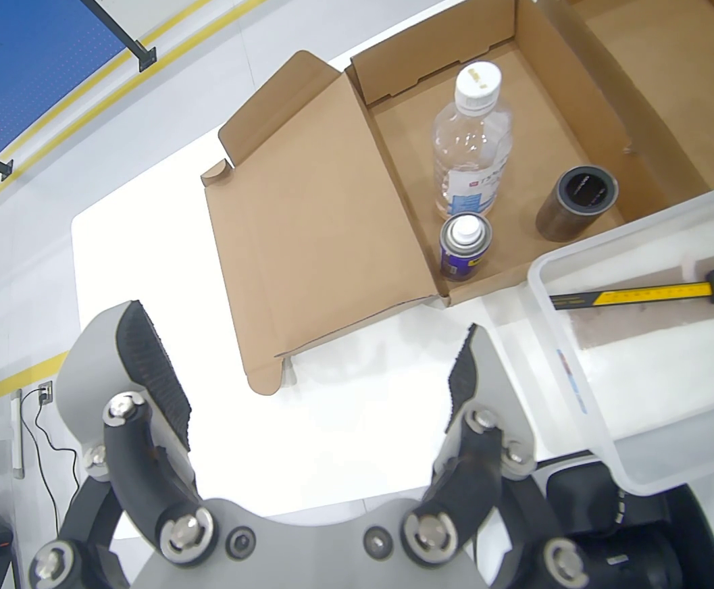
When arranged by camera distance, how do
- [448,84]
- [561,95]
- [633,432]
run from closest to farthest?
[633,432] → [561,95] → [448,84]

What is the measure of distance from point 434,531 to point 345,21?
6.657 feet

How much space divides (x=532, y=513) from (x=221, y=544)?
0.240 ft

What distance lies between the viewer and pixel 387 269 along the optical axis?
0.356m

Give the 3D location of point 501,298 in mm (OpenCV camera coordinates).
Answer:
(162, 5, 380)

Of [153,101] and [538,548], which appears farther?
[153,101]

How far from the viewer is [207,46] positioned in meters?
1.770

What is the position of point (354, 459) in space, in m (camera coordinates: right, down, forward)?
(-0.003, 0.199, 0.378)

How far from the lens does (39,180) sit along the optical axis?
1.911m

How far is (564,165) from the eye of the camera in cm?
39.2

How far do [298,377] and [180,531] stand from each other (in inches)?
14.44

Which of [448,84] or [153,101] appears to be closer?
[448,84]

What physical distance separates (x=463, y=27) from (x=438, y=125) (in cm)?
22.5

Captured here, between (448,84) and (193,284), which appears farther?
(193,284)

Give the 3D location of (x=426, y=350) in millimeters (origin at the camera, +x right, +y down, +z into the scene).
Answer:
(81, 65, 385)

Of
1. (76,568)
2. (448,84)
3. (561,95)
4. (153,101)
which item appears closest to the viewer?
(76,568)

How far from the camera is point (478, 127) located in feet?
0.862

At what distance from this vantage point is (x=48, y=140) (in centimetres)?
200.0

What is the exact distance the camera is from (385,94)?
45.3 centimetres

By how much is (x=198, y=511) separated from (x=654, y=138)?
0.474 meters

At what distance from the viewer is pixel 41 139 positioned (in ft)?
6.657

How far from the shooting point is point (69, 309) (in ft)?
5.149

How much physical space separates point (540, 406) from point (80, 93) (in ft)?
9.957
